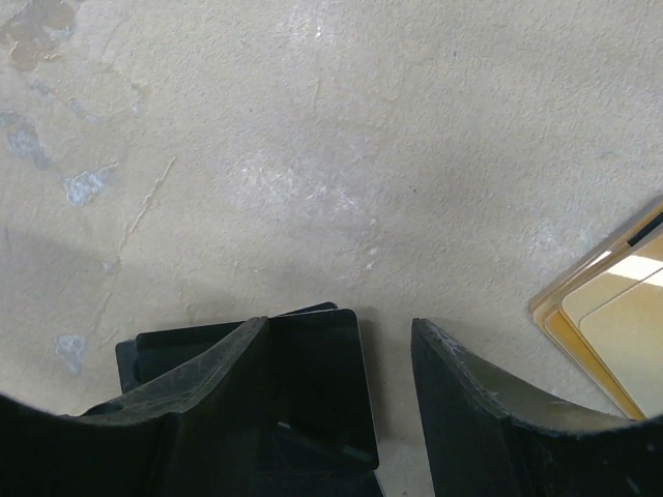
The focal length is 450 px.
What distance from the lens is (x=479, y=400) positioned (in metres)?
0.078

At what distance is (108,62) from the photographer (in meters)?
0.183

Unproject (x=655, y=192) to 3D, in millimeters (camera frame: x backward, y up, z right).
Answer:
(-130, 17, 97)

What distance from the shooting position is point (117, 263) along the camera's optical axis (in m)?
0.186

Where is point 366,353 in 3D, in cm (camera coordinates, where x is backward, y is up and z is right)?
(-15.8, -3.7, 1.2)

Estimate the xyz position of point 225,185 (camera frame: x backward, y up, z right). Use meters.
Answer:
(-0.171, 0.023, -0.040)

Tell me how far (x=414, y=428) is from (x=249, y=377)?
7.6 centimetres

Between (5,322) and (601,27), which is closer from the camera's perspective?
(601,27)

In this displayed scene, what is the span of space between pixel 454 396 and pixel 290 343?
77 mm

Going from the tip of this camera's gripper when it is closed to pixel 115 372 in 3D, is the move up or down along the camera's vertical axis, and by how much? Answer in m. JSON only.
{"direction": "down", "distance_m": 0.023}

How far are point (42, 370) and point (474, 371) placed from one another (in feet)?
0.629

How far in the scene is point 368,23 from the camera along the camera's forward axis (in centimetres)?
15.3

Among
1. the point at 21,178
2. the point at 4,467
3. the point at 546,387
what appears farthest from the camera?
the point at 21,178

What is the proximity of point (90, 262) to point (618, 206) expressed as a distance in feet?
0.647

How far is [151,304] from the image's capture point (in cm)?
18.2

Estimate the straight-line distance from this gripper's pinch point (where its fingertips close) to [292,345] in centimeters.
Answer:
1.9

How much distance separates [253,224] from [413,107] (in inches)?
2.78

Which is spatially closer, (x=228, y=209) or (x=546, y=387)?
(x=546, y=387)

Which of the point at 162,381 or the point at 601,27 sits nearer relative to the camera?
the point at 162,381

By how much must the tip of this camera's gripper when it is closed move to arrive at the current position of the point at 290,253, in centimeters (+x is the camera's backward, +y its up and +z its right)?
(-1.7, 2.6, -1.9)

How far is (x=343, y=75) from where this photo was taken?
15.6 centimetres

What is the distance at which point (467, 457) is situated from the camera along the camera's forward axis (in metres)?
0.078

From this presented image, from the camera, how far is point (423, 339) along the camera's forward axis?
125 mm

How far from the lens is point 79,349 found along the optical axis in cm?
19.4

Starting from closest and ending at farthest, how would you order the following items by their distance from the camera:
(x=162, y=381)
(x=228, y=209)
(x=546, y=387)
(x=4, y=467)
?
1. (x=4, y=467)
2. (x=162, y=381)
3. (x=546, y=387)
4. (x=228, y=209)

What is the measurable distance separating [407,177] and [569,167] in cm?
5.0

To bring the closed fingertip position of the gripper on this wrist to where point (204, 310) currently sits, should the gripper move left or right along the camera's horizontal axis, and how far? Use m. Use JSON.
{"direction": "left", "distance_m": 0.053}
